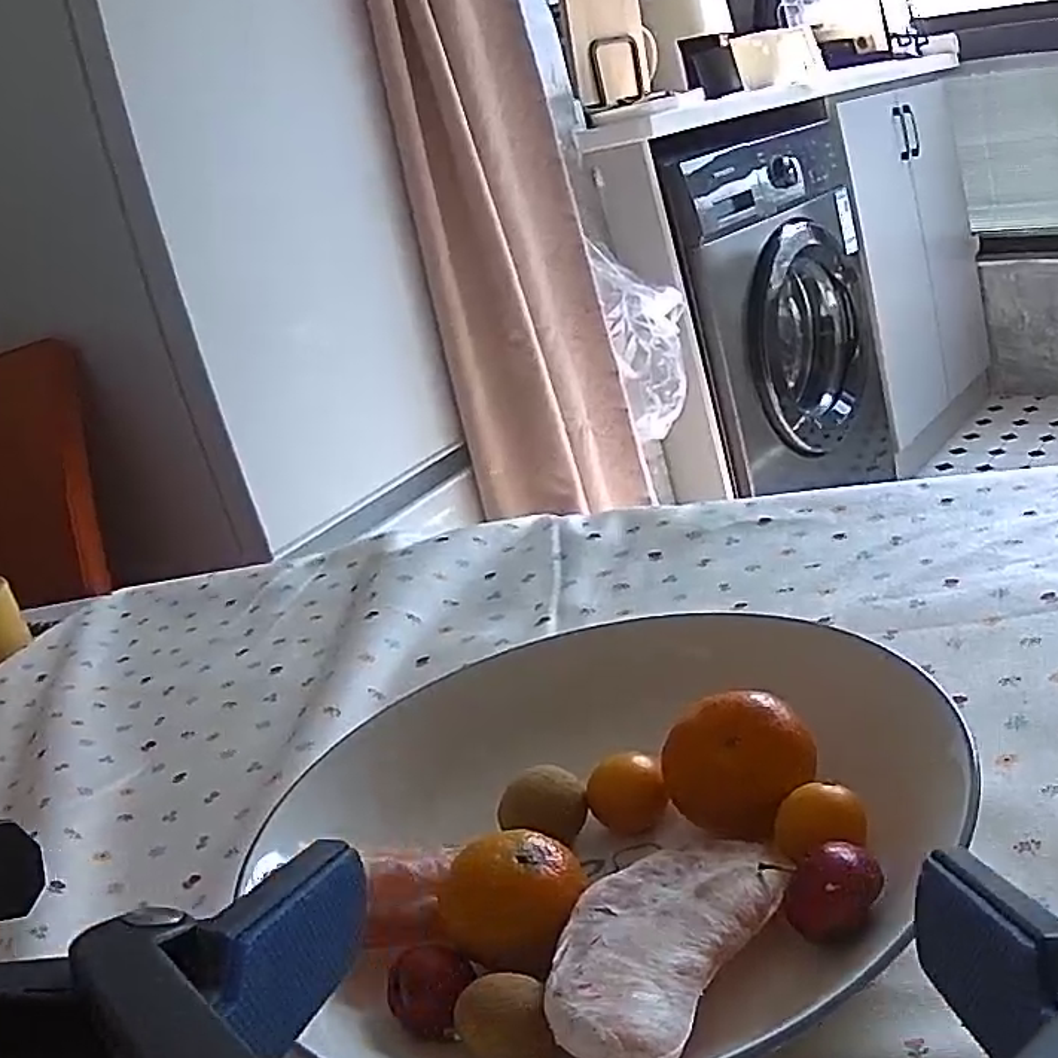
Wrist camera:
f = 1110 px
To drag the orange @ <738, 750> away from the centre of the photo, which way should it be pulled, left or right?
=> right
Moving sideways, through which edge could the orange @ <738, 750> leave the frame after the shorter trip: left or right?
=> right
